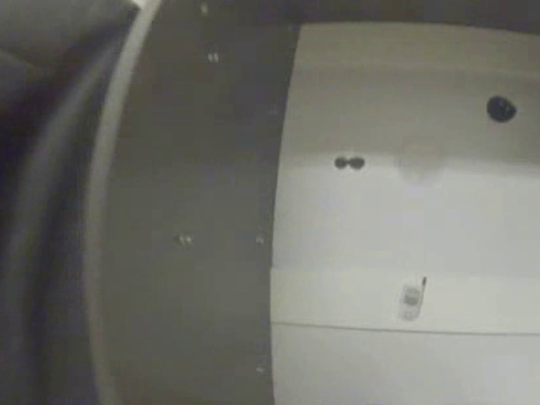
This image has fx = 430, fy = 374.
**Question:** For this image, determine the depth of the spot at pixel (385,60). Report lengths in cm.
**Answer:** About 54cm from the camera.

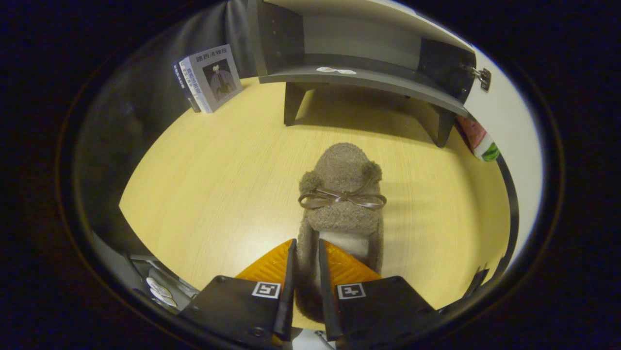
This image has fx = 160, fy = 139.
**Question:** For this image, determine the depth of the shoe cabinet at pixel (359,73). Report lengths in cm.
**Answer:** About 17cm from the camera.

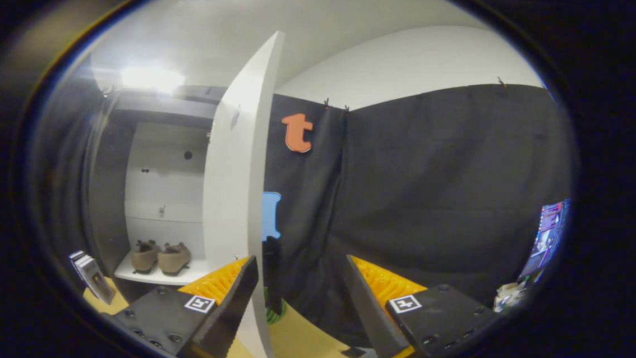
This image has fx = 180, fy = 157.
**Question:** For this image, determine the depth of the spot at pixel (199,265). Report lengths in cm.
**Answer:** About 51cm from the camera.

